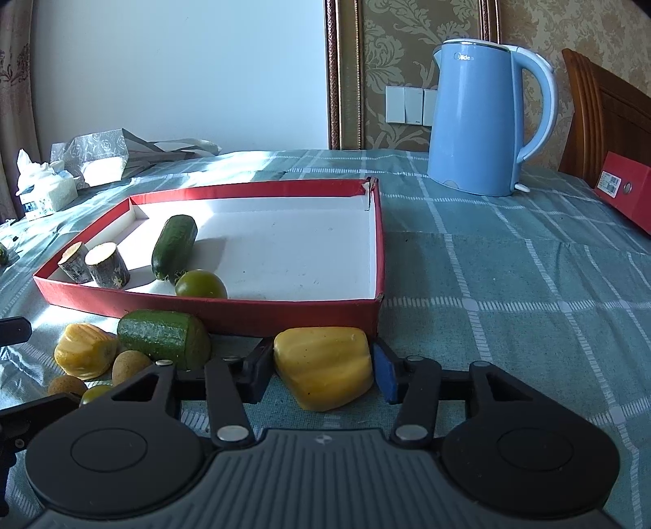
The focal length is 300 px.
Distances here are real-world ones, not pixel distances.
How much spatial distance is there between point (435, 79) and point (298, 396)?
2.313 feet

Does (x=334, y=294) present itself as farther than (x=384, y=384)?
Yes

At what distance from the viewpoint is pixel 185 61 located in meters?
0.64

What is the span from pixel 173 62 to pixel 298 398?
92.9 centimetres

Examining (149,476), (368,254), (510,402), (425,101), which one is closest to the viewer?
(149,476)

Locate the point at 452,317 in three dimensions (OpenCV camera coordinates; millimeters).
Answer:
(87, 31, 190)

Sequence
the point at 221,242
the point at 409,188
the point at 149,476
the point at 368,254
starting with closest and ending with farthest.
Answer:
the point at 149,476 < the point at 368,254 < the point at 221,242 < the point at 409,188

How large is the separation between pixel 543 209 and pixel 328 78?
509 mm

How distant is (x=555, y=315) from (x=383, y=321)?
13.8 centimetres

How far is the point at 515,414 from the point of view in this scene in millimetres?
57

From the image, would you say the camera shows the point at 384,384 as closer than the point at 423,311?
Yes

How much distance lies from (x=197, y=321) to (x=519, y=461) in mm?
160

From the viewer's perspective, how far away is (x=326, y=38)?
0.53 meters

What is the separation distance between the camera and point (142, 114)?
28.87 inches

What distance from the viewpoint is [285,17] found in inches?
21.29

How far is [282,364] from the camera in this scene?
124 mm

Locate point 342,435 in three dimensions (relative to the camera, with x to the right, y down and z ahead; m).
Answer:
(0.004, 0.034, 0.058)

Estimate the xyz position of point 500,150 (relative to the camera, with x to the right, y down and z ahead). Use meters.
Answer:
(0.248, -0.169, 0.350)

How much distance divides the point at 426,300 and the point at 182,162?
0.63m

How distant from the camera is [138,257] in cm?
26.6

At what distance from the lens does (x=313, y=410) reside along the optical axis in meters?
0.13

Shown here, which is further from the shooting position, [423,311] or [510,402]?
[423,311]

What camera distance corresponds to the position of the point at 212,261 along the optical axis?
254mm
